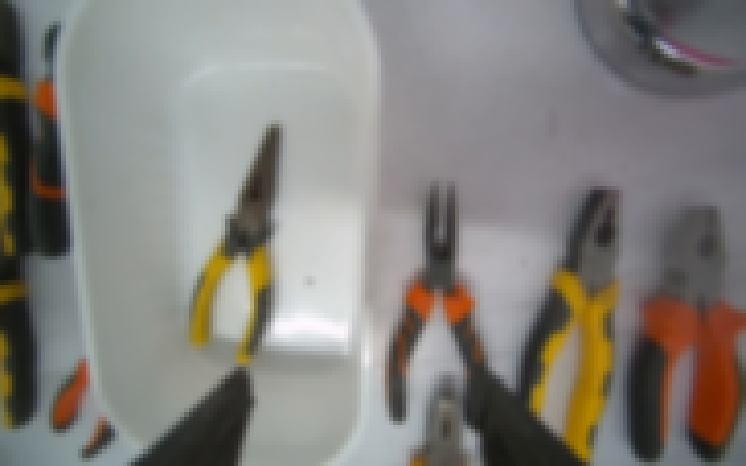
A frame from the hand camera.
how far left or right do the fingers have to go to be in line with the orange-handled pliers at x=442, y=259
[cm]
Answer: Just about 5.2 cm to the right.
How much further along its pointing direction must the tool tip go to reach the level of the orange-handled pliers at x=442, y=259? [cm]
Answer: Approx. 8.5 cm.
